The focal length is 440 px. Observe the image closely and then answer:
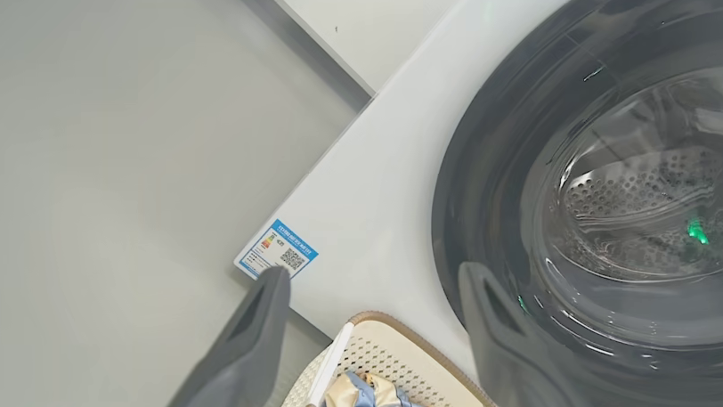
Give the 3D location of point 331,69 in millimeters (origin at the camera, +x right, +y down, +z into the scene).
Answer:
(-68, -316, 1043)

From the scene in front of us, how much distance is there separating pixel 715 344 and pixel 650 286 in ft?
0.260

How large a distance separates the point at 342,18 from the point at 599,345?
29.65 inches

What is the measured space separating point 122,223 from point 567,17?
1.707 ft

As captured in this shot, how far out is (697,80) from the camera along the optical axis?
34.8 centimetres

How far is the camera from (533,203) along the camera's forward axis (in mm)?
427

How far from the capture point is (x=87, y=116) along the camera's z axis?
0.601 metres

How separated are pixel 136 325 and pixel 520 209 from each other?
0.419 m

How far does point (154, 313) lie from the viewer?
1.664ft

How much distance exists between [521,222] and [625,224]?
0.128 meters

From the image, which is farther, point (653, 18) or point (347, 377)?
point (347, 377)

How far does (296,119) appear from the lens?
89.9 cm

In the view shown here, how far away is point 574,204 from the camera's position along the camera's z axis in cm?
45.2

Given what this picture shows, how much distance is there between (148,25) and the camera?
790mm

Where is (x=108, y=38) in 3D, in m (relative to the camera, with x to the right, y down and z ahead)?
(-0.406, -0.265, 0.707)

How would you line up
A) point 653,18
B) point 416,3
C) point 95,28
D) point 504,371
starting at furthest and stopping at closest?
point 416,3 → point 95,28 → point 653,18 → point 504,371

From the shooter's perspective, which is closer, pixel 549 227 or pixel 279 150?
pixel 549 227

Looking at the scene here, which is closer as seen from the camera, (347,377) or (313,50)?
(347,377)

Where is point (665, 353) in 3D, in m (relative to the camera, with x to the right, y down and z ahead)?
(0.313, 0.154, 0.451)

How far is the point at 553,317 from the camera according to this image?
18.15 inches

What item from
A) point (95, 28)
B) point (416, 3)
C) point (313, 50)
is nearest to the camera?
point (95, 28)

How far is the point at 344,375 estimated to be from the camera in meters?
0.567

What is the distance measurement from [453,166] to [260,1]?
2.636ft
